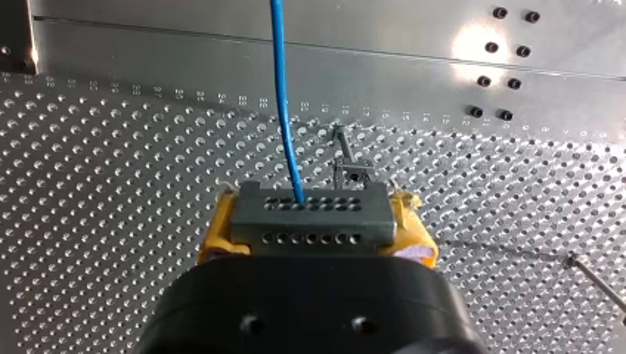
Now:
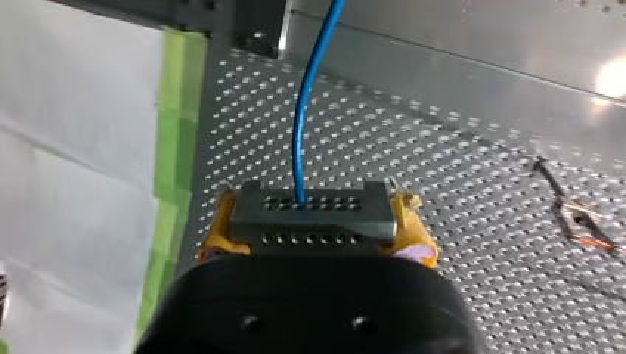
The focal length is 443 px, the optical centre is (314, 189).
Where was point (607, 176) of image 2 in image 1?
[399, 129]
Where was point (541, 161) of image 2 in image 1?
[337, 128]
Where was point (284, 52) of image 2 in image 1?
[42, 65]
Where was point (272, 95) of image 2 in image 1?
[44, 114]
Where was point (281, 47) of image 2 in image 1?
[36, 60]
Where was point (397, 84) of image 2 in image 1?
[176, 77]
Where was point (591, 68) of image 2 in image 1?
[354, 27]
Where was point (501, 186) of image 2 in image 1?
[309, 161]
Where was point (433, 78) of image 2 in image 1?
[210, 65]
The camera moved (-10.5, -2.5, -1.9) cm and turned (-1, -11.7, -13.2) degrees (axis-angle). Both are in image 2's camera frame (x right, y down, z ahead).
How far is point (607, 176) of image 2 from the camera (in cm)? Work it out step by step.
Match in image 1: (399, 129)
Lens distortion: small
Corrected for the turn = (399, 129) rotated by (1, 11.7, 13.2) degrees = (511, 150)
Disparity in x = 511 - 607 = -96 px
Pixels from centre = 511 - 314 = 197 px
Depth = (focal length * move right - pixels from centre * move ahead) / disparity = (443 * (-10.5) - 197 * (-1.9)) / (-96) = (-4651.5 - (-374.3)) / (-96) = -4277.2 / (-96) = 44.6 cm
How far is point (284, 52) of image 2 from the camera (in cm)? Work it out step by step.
Match in image 1: (42, 65)
Lens distortion: small
Corrected for the turn = (42, 65) rotated by (1, 11.7, 13.2) degrees = (184, 24)
Disparity in x = 184 - 284 = -100 px
Pixels from centre = 184 - 314 = -130 px
Depth = (focal length * move right - pixels from centre * move ahead) / disparity = (443 * (-10.5) - (-130) * (-1.9)) / (-100) = (-4651.5 - 247) / (-100) = -4898.5 / (-100) = 49.0 cm
